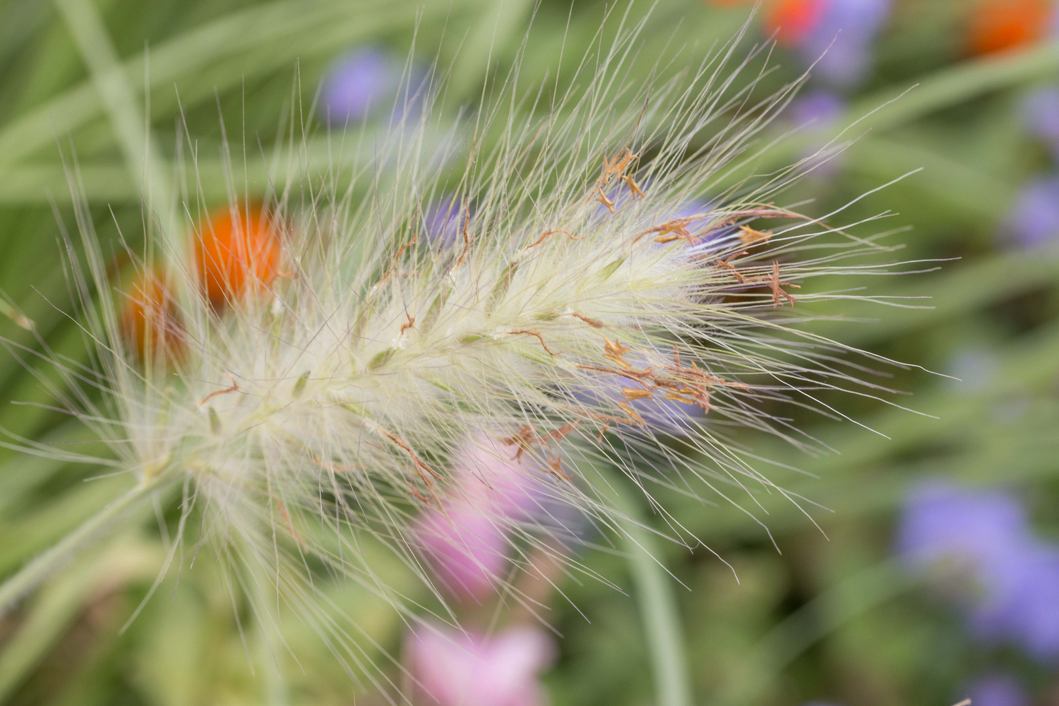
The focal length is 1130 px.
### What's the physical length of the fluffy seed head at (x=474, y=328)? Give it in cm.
10.3 cm

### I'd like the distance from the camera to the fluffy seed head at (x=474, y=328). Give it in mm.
137 mm

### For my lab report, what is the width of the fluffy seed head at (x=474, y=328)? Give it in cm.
5.8 cm

